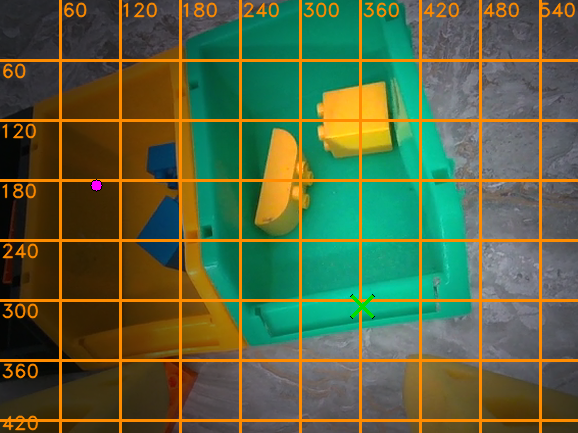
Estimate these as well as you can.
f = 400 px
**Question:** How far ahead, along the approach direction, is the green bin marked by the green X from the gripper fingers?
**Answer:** Close to 3.9 inches.

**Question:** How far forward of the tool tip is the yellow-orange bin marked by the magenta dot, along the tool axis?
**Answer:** 8.4 inches from the fingertips.

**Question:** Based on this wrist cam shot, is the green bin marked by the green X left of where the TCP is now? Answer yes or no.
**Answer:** No

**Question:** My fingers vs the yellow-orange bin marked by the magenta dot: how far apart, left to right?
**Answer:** I'd say 5.5 inches to the left.

